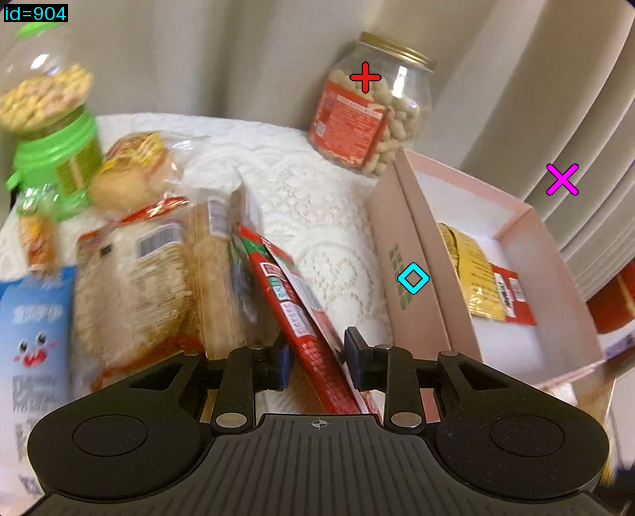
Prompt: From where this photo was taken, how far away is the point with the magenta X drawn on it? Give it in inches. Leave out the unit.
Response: 13.1

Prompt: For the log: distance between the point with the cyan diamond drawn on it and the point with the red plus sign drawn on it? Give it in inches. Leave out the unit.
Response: 8.0

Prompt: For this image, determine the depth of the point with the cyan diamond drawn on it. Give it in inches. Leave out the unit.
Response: 7.2

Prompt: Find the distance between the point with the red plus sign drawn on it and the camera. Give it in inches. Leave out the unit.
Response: 9.8

